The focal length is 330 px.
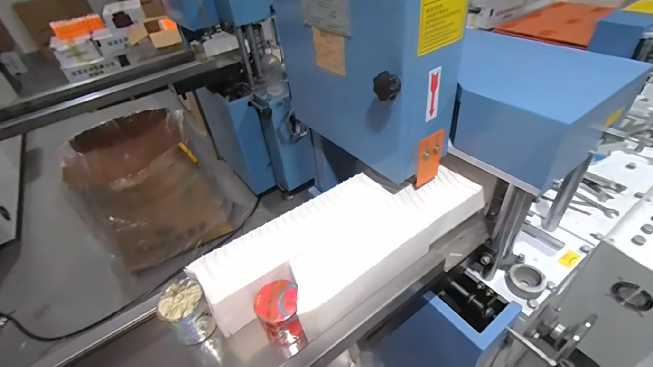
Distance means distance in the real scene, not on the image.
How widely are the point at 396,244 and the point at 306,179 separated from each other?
137.3 cm

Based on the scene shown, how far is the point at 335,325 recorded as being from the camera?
0.59 metres

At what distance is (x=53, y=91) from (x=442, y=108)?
65.63 inches

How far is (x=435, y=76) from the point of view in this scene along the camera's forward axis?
56.6 centimetres

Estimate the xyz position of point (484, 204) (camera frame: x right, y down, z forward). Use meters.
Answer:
(0.369, 0.048, 0.765)

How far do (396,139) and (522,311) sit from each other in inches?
20.10

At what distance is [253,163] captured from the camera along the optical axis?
2045mm

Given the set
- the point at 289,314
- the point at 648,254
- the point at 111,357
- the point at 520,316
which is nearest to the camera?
the point at 289,314

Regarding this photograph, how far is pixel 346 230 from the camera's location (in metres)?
0.71

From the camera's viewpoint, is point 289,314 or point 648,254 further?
point 648,254

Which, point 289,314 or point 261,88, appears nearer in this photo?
point 289,314

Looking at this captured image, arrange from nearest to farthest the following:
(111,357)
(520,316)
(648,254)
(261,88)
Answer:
(111,357)
(520,316)
(648,254)
(261,88)

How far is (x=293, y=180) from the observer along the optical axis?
6.538ft

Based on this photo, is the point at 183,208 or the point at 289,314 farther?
the point at 183,208

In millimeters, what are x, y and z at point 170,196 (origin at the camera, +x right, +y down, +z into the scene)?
(-737, 59, 1555)

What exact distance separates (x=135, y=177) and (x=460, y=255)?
4.341ft

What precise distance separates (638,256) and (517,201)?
20.06 inches

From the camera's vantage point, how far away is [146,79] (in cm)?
146.3

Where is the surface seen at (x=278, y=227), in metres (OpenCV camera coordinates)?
(-0.101, 0.093, 0.696)

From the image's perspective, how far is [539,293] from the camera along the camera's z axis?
2.472 ft

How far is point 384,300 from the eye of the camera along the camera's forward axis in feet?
2.06

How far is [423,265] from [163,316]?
1.619ft

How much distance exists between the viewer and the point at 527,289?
2.502 ft
